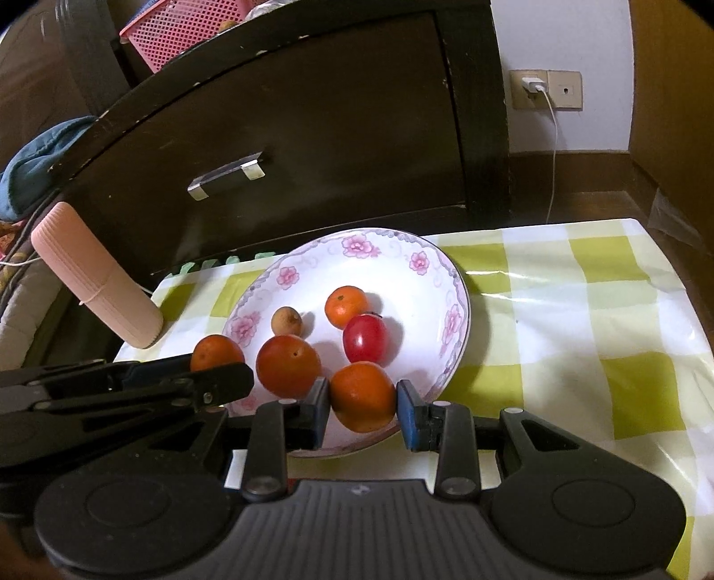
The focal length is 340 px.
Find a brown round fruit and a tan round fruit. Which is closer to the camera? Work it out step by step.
Brown round fruit: at (288, 365), depth ≈ 19.7 cm
Tan round fruit: at (286, 321), depth ≈ 24.3 cm
Compare the depths: 19.7 < 24.3
Answer: brown round fruit
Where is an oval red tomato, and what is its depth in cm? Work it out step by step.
Position in the image: (365, 337)
Edges: (342, 337), (388, 337)
Size in the image = 388 − 342 = 46 px
True size ≈ 2.9 cm
Distance = focal length × true size ÷ size in the image = 340 × 2.9 ÷ 46 = 21.4 cm
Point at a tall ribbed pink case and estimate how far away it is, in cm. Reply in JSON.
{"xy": [117, 291], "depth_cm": 27.3}
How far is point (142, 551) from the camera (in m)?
0.033
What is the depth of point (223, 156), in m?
0.287
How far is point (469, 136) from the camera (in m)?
0.258
